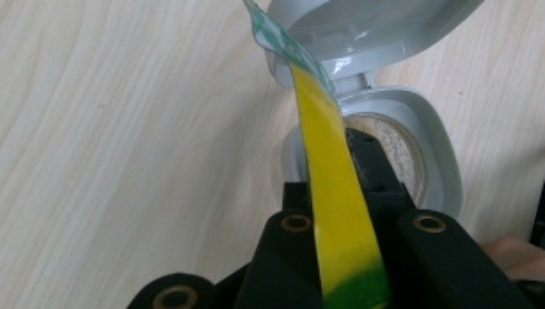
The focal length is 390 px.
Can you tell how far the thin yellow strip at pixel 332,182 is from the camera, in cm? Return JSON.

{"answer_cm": 7.7}

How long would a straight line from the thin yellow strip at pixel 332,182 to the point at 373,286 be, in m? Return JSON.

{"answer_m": 0.021}

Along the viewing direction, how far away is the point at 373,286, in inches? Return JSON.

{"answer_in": 2.6}

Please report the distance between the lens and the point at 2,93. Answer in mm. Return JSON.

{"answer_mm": 265}

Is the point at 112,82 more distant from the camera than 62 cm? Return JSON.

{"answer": false}

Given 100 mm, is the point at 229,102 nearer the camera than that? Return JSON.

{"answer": false}

